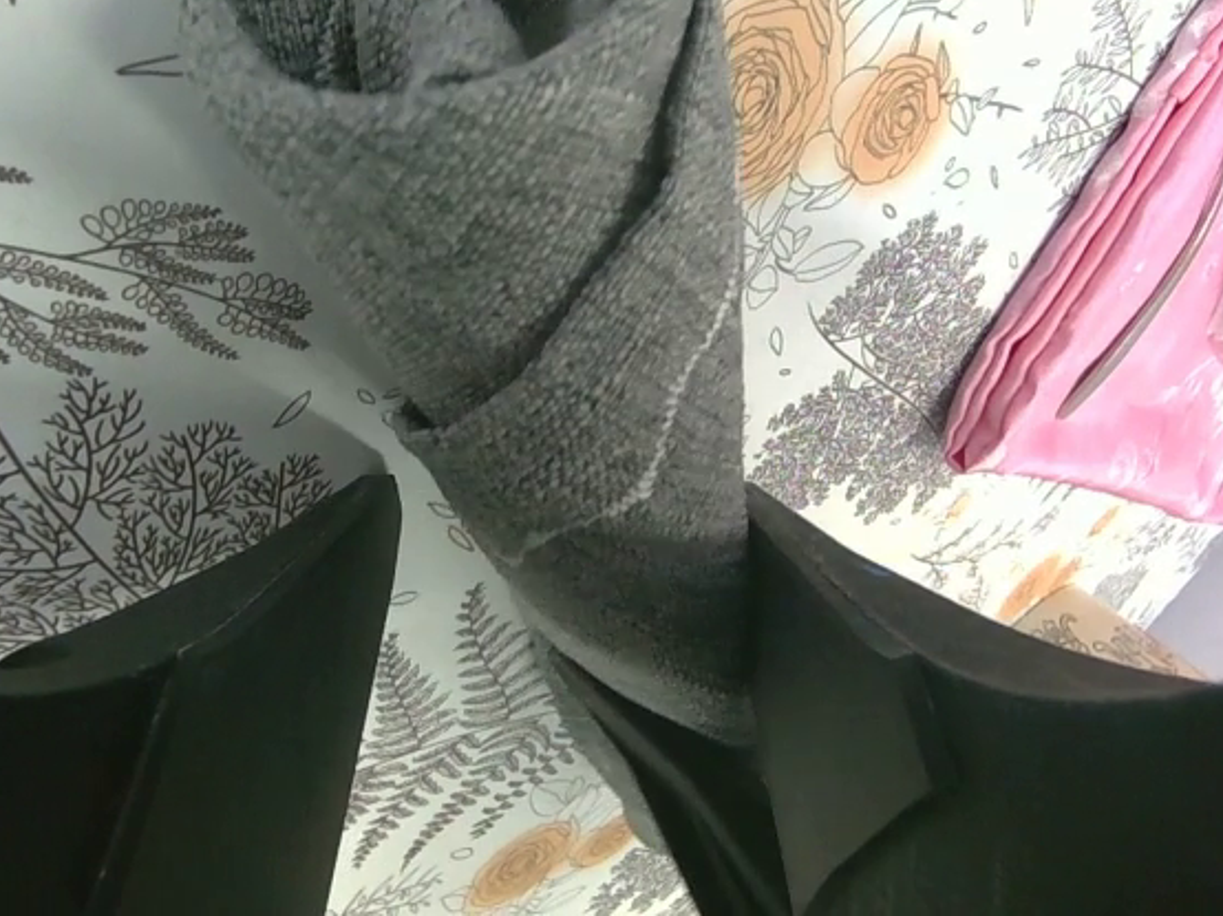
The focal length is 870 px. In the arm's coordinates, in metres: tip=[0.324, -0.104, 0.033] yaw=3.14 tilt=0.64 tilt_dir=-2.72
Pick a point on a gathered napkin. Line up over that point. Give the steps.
Gathered napkin: pixel (1182, 431)
Where the gripper would land: (502, 443)
Gap right in the picture ≈ 0.343 m
Gap up in the picture ≈ -0.140 m
Picture right, in the arm's axes = (cos(yaw), sin(yaw)) = (cos(3.14), sin(3.14)) = (-1.000, 0.002)
Picture up, in the arm's axes = (-sin(yaw), cos(yaw)) = (-0.002, -1.000)
Move = gap right · picture right + gap up · picture up = 0.343 · (-1.000, 0.002) + (-0.140) · (-0.002, -1.000) = (-0.343, 0.141) m
New position = tip + move = (0.324, -0.104) + (-0.343, 0.141) = (-0.019, 0.037) m
Length of the move = √((-0.343)² + 0.141²) = 0.371 m
Lined up already (within 0.02 m)? 0.371 ≥ 0.02, so no
